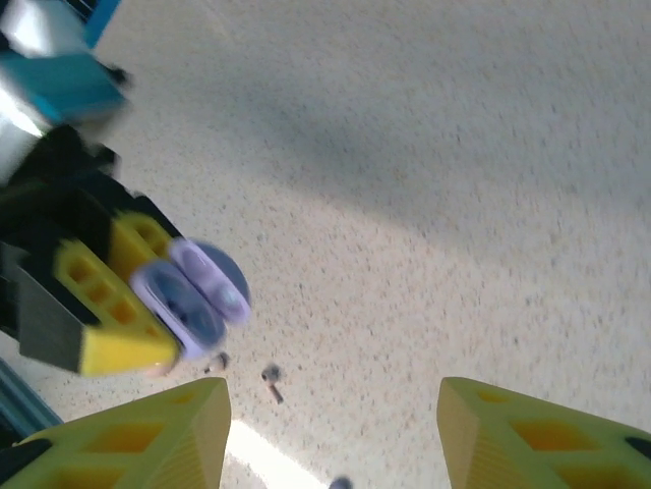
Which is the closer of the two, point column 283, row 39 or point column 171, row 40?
point column 283, row 39
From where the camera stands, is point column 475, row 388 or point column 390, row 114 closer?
point column 475, row 388
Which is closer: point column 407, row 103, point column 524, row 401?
point column 524, row 401
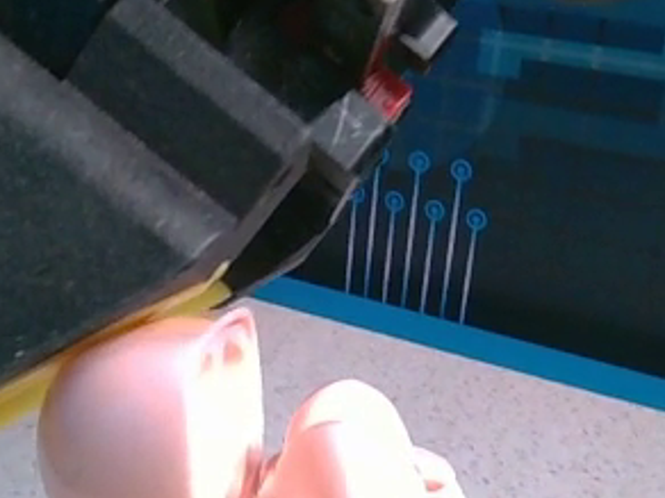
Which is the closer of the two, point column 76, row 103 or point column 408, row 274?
point column 76, row 103
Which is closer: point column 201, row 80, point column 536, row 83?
point column 201, row 80
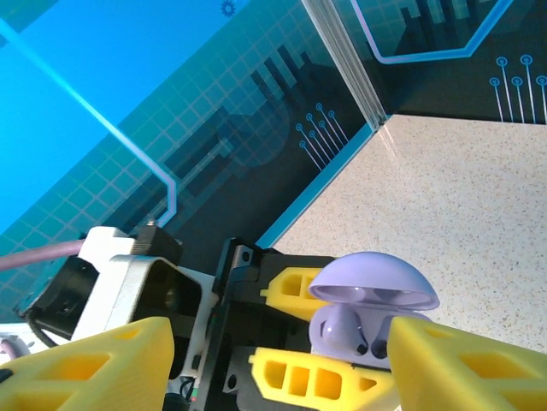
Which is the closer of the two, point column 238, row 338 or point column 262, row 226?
point column 238, row 338
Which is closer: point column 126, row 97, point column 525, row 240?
point column 525, row 240
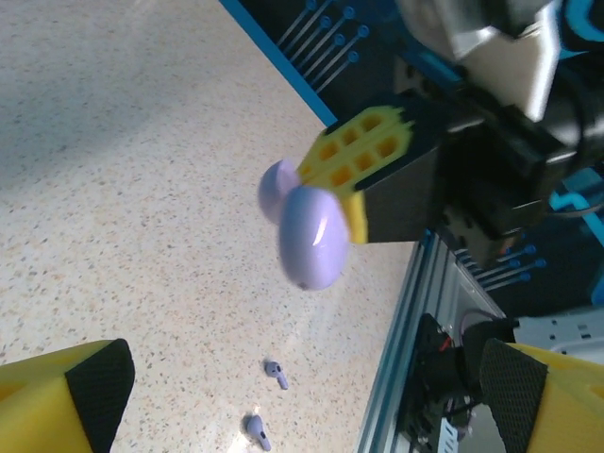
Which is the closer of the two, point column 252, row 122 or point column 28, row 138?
point column 28, row 138
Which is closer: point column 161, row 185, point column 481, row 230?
point column 481, row 230
